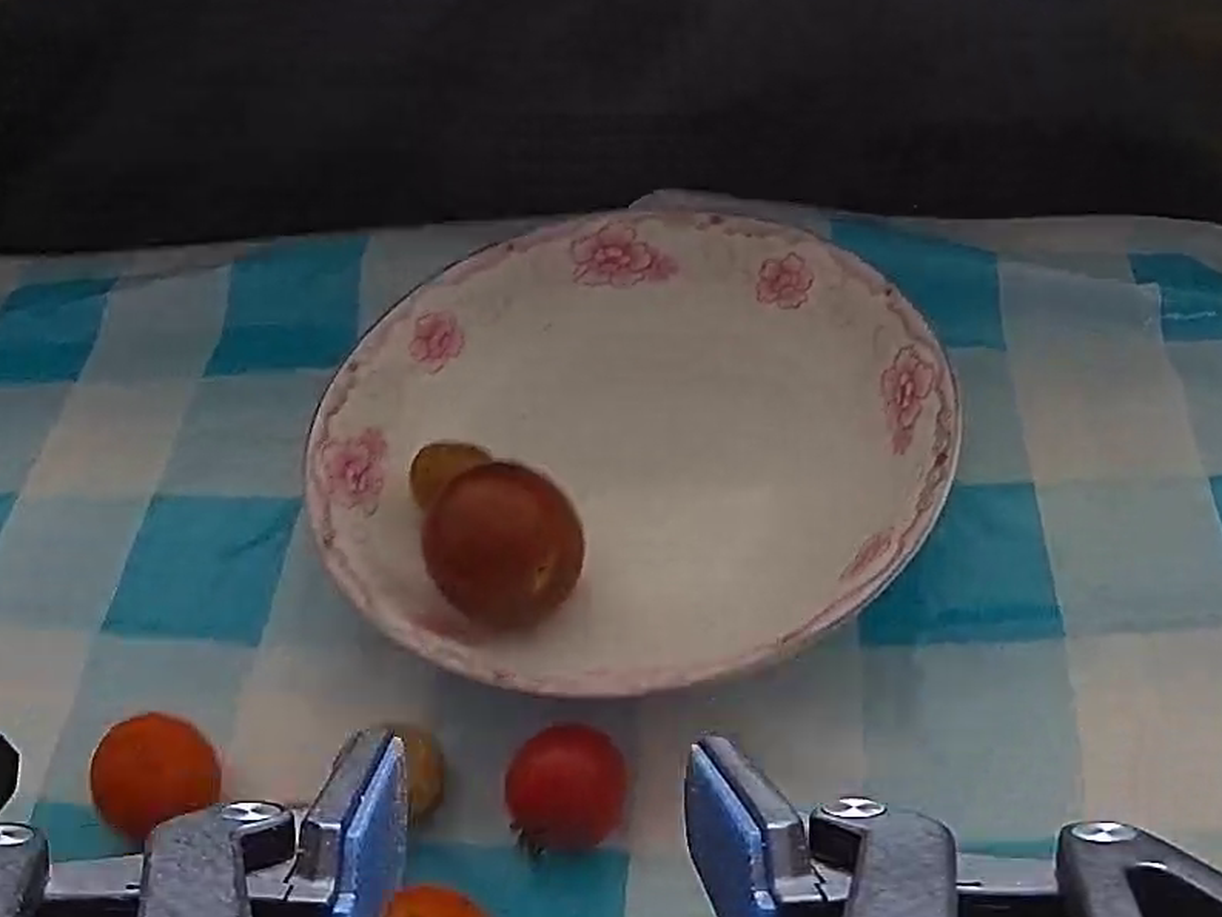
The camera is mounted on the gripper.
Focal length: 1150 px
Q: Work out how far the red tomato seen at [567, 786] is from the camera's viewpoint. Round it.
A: Approximately 0.25 metres.
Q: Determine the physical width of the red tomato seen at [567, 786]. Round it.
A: Best guess: 0.03 metres.
